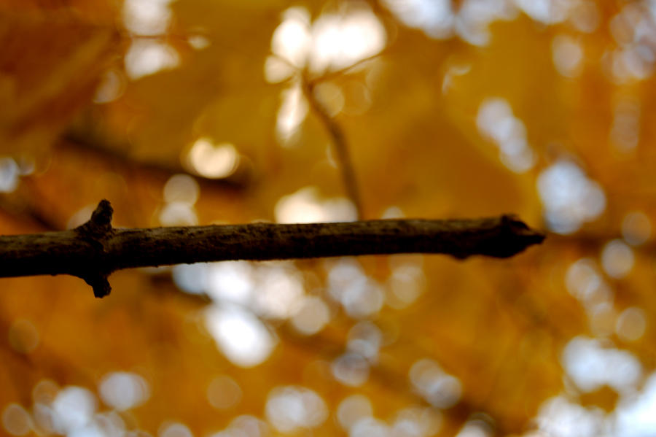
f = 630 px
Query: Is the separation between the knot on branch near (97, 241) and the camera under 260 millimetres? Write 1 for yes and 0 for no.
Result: 1
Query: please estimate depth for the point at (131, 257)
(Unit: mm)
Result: 105 millimetres
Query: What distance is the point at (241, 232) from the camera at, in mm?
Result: 107 millimetres
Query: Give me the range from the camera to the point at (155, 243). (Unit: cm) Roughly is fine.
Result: 10 centimetres
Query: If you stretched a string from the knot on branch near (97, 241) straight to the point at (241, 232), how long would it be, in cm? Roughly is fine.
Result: 2 centimetres
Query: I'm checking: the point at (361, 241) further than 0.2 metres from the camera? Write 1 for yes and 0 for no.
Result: 0
